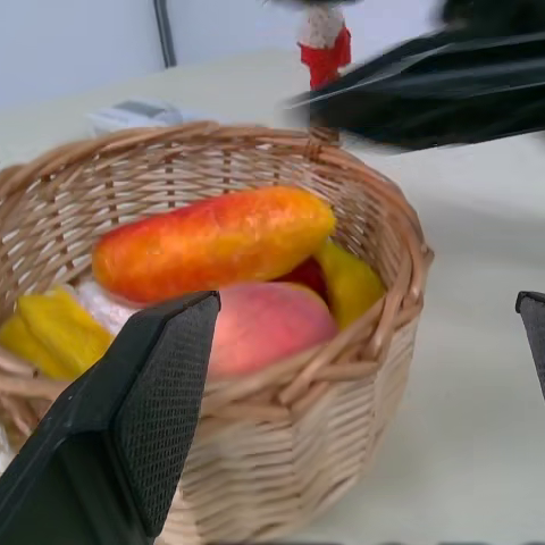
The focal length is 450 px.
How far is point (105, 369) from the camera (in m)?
0.067
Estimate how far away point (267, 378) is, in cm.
11.9
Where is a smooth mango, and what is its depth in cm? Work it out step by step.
Location: (251, 235)
Opposite edges: (93, 268), (335, 219)
Size in pixels = √((335 - 93)² + (268 - 219)²) = 247 px
Actual size ≈ 11.5 cm
Depth = focal length × actual size / size in pixels = 450 × 11.5 / 247 = 21.0 cm
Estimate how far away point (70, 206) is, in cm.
23.8
